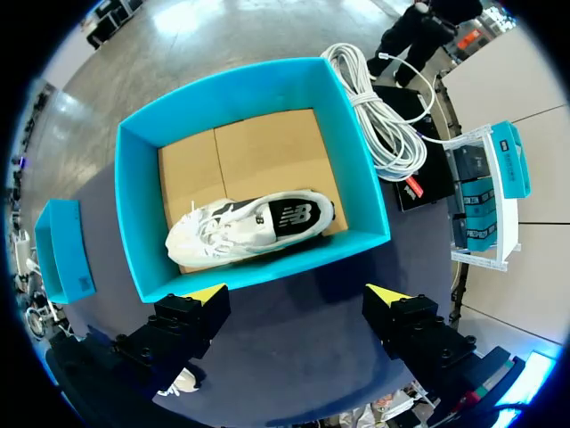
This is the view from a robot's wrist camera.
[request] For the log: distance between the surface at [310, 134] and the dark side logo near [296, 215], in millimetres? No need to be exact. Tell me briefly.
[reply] About 175 mm.
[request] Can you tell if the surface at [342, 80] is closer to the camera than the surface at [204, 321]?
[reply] No
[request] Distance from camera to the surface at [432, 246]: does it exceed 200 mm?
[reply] Yes
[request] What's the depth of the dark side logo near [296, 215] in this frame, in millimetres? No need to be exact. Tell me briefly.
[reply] Roughly 305 mm.
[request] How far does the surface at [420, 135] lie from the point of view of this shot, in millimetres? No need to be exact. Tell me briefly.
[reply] Looks like 284 mm.
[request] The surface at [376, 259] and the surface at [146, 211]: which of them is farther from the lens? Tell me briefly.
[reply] The surface at [376, 259] lies farther out.
